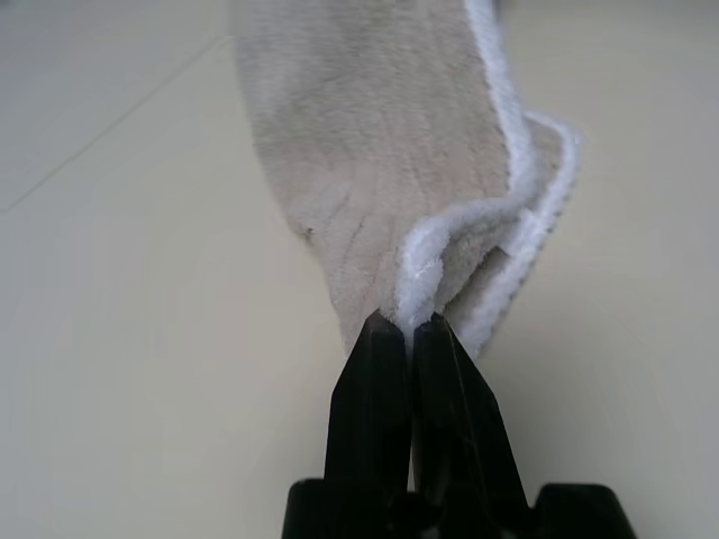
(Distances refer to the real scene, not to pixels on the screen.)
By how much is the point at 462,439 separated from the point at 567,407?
0.105 meters

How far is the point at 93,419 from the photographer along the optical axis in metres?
0.226

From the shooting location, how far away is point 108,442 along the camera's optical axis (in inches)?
8.49

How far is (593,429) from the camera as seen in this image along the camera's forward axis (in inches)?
6.07

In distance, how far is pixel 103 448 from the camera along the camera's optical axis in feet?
0.706

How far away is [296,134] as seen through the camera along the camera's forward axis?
240 millimetres

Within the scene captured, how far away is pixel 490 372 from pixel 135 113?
357 mm

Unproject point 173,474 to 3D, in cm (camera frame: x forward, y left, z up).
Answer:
(19.6, 8.4, -8.8)

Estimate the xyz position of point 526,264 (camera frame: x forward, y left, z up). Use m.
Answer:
(0.178, -0.066, 0.005)

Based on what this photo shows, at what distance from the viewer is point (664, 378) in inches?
6.11

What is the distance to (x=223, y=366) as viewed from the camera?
8.50 inches

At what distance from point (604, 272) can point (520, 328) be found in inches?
1.63

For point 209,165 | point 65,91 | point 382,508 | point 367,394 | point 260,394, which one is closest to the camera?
point 382,508

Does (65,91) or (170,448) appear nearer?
(170,448)

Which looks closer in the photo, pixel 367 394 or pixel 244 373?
pixel 367 394

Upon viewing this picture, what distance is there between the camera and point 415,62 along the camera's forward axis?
0.670 feet

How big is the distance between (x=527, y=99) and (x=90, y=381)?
280mm

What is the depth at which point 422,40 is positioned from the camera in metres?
0.201

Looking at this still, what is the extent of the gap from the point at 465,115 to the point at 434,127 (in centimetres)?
1.6

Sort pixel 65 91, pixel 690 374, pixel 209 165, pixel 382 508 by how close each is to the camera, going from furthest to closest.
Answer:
pixel 65 91 → pixel 209 165 → pixel 690 374 → pixel 382 508

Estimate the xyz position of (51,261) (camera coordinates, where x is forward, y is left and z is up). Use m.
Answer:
(0.305, 0.216, 0.012)

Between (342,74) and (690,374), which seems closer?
(690,374)

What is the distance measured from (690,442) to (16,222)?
0.440m
